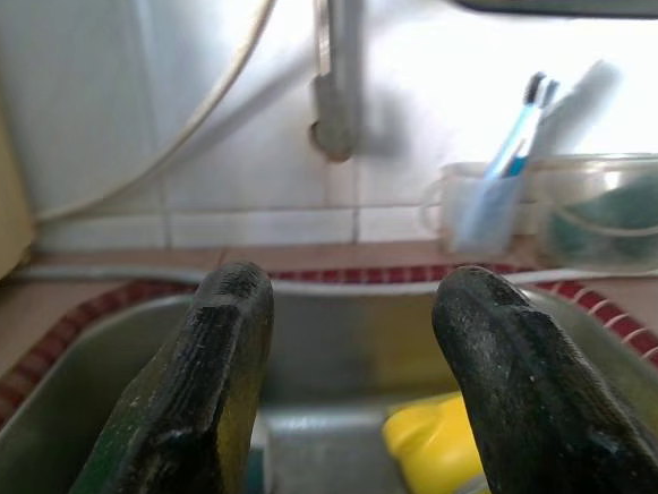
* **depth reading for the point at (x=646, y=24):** 0.415 m
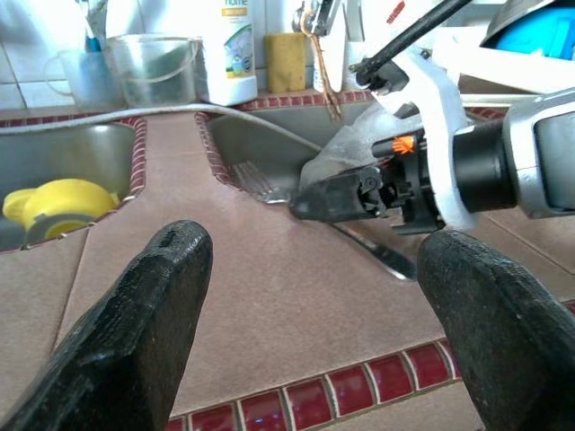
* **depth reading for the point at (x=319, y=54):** 0.593 m
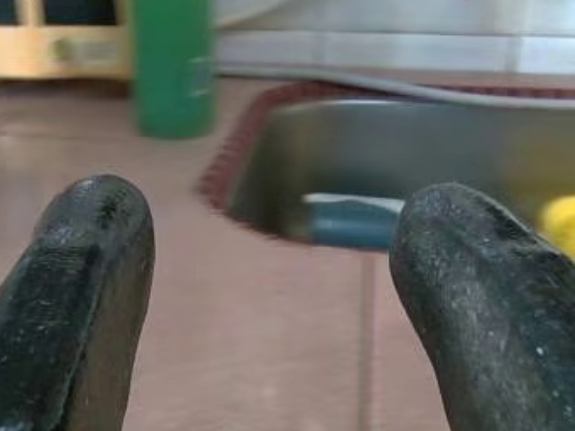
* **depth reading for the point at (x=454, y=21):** 0.673 m
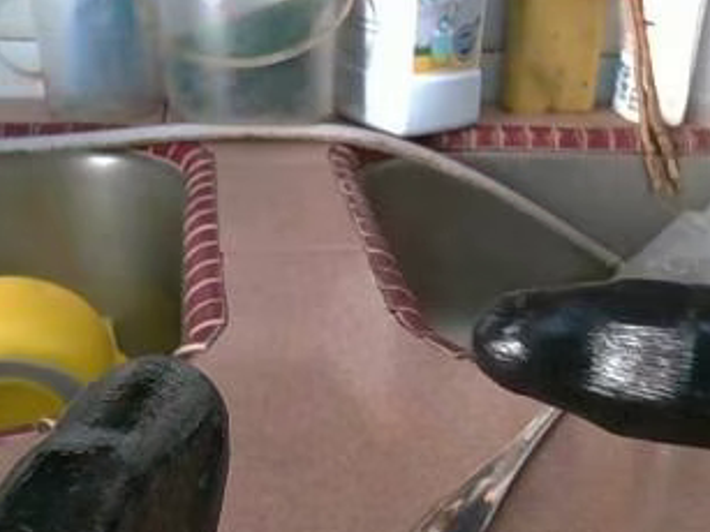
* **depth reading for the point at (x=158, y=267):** 0.569 m
